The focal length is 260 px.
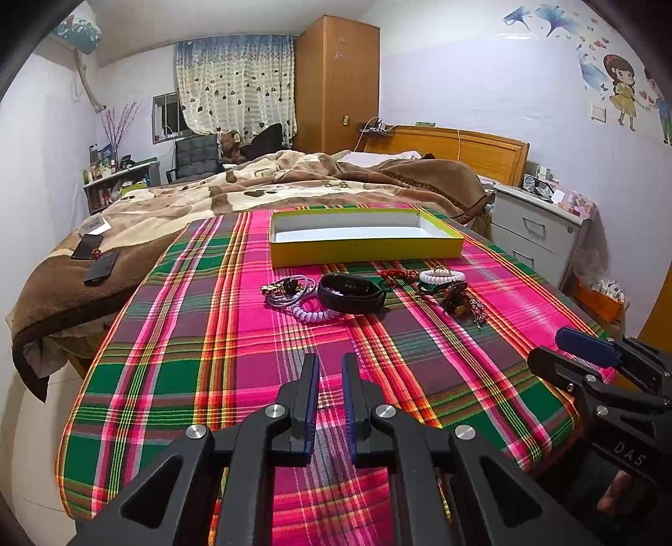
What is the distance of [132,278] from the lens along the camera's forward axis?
0.444 m

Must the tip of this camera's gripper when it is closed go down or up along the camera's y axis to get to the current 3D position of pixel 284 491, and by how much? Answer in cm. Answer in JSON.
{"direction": "down", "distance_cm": 7.3}

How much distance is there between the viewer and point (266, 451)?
6.0 cm

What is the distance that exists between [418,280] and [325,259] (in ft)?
0.389

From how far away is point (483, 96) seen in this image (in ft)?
3.375

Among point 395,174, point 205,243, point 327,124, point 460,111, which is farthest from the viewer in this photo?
point 327,124

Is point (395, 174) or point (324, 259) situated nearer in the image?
point (324, 259)

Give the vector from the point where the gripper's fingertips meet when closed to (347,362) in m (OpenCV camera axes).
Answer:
(0.006, -0.004, -0.018)

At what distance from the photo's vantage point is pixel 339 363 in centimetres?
19.3

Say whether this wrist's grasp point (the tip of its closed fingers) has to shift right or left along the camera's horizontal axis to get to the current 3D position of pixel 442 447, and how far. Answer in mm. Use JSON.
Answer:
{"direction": "right", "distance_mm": 33}

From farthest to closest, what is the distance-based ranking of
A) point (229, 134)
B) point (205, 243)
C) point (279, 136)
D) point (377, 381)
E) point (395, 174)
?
point (279, 136) > point (229, 134) > point (395, 174) > point (205, 243) > point (377, 381)

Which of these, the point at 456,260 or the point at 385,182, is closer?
the point at 456,260

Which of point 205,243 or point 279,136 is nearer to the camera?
point 205,243

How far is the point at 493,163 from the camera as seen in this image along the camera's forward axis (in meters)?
1.101

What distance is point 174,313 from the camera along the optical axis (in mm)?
233

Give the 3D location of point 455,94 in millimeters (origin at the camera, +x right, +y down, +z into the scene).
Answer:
(817, -1334, 1201)

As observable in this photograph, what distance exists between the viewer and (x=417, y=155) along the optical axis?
1.541 meters

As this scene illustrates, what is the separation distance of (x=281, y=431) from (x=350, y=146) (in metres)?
2.374

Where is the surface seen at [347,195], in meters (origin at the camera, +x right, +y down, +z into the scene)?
(0.053, -0.362, 0.905)

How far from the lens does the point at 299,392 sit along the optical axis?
3.50 inches

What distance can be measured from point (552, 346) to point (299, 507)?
274mm

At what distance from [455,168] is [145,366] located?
117.9 cm

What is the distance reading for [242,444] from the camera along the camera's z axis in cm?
6.0

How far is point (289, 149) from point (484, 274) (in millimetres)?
2747

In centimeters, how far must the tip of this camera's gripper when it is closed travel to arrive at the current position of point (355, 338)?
8.8

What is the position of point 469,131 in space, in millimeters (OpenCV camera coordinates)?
(825, -982, 1178)

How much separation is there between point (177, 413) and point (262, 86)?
302.9cm
